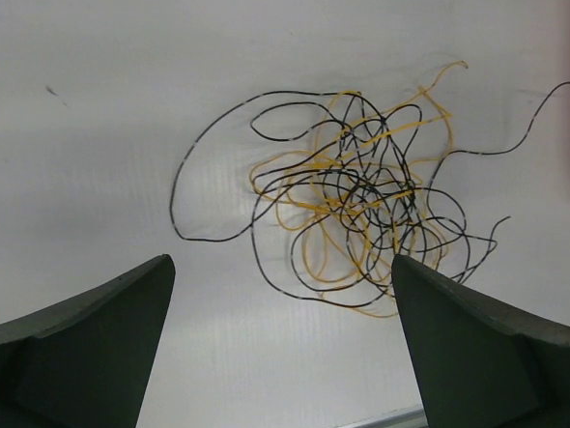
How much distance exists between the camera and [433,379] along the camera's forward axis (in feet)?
0.356

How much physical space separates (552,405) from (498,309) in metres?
0.031

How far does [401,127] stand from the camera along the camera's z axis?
12.07 inches

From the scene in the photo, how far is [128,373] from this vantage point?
10.7 centimetres

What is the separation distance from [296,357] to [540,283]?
9.79 inches

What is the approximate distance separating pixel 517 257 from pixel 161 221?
1.031 feet

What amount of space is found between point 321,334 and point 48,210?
0.211 m

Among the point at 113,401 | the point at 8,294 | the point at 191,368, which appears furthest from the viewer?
the point at 191,368

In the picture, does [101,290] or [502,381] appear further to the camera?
[101,290]

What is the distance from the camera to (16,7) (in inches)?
9.05

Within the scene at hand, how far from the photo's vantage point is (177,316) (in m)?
0.265

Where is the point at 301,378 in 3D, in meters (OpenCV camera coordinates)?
(0.013, 0.128, 0.293)

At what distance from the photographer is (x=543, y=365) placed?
0.202ft

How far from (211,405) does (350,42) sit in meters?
0.291

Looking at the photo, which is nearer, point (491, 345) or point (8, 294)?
point (491, 345)

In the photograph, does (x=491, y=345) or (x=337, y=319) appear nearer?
(x=491, y=345)

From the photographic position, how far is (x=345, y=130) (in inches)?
11.54

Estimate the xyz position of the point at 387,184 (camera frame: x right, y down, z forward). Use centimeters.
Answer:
(8.3, -2.4, 30.5)

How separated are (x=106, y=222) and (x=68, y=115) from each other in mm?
72

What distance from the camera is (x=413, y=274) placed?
4.95 inches

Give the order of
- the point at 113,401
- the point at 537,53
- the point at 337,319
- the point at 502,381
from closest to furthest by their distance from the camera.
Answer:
1. the point at 502,381
2. the point at 113,401
3. the point at 337,319
4. the point at 537,53

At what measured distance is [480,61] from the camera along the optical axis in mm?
325

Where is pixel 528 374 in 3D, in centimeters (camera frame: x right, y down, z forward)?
(4.3, 2.8, 6.5)
